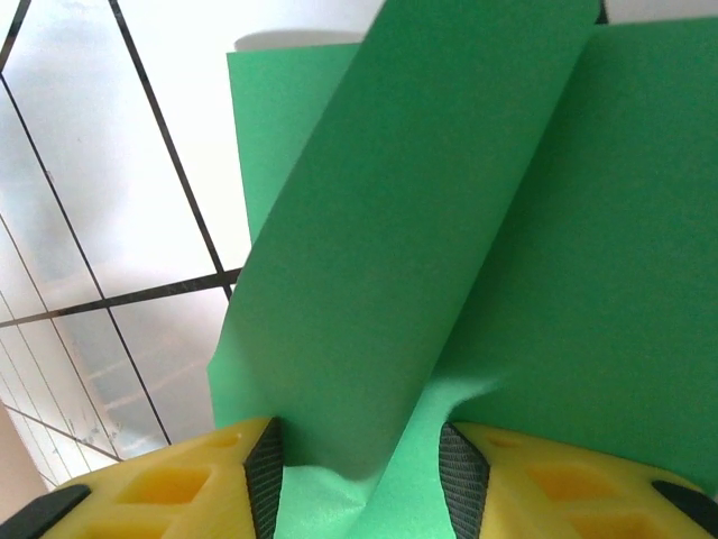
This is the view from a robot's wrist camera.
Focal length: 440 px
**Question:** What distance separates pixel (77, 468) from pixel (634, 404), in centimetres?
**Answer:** 46cm

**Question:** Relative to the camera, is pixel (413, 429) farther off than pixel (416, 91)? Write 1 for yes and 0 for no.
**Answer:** 1

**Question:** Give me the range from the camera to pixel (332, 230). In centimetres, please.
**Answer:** 8cm

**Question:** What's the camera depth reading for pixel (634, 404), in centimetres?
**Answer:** 7cm

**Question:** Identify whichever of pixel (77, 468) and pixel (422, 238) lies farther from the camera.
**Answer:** Pixel (77, 468)

